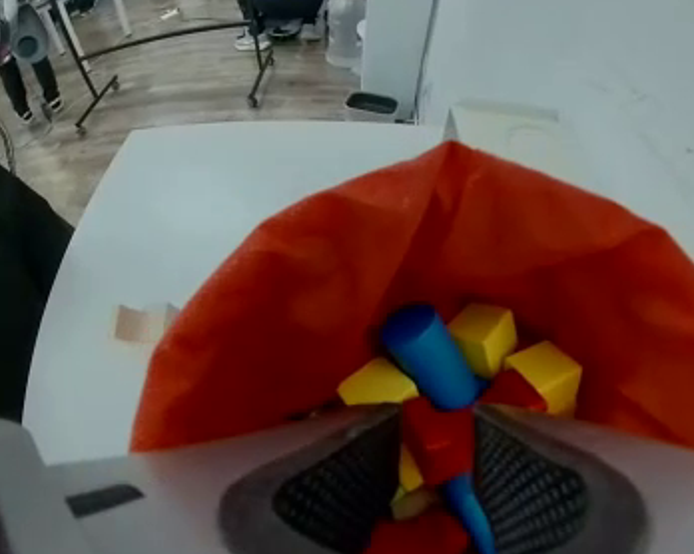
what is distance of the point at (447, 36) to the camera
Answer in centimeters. 78.9 cm
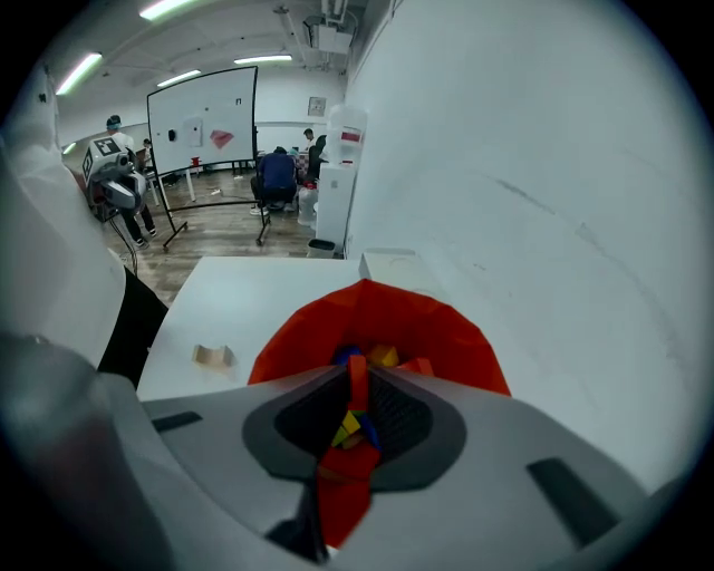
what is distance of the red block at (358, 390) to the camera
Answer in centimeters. 10.2 cm
